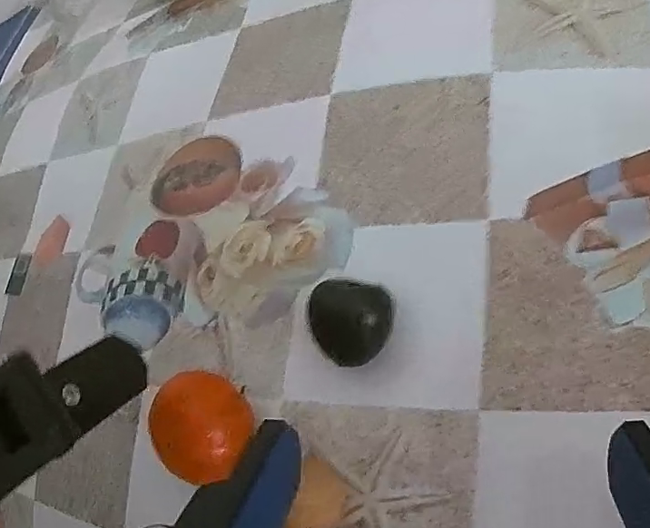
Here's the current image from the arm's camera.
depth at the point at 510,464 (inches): 5.6
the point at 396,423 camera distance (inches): 6.4
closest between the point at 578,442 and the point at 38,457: point at 38,457
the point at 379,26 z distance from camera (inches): 9.1
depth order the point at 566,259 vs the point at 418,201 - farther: point at 418,201
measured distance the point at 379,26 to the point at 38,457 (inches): 8.4
